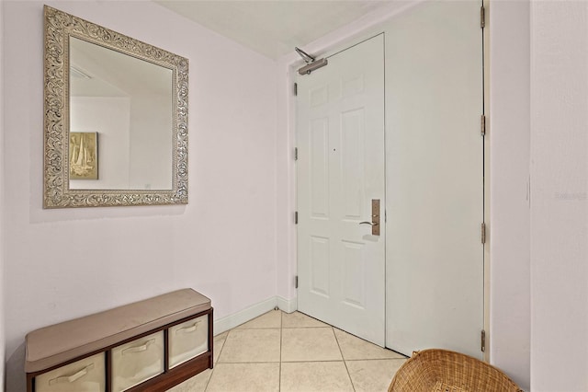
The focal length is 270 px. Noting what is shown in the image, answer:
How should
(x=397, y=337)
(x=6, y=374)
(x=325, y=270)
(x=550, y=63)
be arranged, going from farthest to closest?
(x=325, y=270), (x=397, y=337), (x=6, y=374), (x=550, y=63)

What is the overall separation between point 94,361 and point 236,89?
2090 millimetres

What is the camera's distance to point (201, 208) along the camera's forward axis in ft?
7.00

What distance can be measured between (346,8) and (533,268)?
216 centimetres

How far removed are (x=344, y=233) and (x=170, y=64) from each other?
72.1 inches

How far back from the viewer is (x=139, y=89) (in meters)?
1.80

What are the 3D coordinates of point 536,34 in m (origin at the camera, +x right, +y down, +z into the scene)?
(0.28, -0.19, 0.31)

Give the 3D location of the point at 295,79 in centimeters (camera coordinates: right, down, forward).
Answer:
(1, -113, 259)

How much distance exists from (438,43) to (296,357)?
2262 millimetres

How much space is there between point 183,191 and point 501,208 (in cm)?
198

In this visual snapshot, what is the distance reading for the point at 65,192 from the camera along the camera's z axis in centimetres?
150

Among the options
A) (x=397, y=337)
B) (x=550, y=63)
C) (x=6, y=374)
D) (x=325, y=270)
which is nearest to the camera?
(x=550, y=63)

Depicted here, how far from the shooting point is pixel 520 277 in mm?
1301

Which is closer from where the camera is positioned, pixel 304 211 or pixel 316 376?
pixel 316 376

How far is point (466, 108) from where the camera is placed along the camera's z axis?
1.56m

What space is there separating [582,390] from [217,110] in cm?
234

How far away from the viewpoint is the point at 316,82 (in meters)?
2.39

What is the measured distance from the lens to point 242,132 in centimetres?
240

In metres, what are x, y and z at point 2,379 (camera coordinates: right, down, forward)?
(-1.31, 0.83, 1.20)

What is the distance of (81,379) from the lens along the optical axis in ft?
4.16

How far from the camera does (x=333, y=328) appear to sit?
7.41ft

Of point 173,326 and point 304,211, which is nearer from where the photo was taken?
point 173,326

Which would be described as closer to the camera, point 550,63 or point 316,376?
point 550,63
